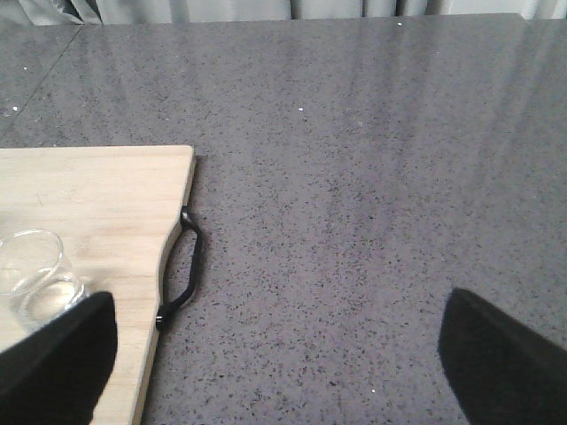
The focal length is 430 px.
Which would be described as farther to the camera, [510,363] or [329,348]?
[329,348]

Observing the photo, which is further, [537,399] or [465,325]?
[465,325]

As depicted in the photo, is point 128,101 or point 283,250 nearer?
point 283,250

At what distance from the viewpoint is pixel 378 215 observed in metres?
0.383

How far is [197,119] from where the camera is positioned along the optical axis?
0.493 meters

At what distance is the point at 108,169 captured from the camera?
1.340 ft

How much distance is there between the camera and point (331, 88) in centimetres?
53.6

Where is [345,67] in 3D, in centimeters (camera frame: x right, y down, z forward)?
(7.6, -17.8, 57.0)

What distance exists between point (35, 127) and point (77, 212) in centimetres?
18.0

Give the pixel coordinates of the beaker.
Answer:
[35,279]

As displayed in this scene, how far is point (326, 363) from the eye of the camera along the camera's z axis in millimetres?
290

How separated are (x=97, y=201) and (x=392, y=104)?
336 millimetres

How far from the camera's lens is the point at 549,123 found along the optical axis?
0.473m

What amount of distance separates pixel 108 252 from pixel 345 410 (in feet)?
0.682

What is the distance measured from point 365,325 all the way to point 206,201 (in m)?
0.181

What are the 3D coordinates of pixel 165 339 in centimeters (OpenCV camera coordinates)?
(-8.5, 9.5, 30.4)

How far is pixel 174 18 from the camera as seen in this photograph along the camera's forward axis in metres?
0.683

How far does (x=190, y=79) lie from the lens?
55.5 centimetres
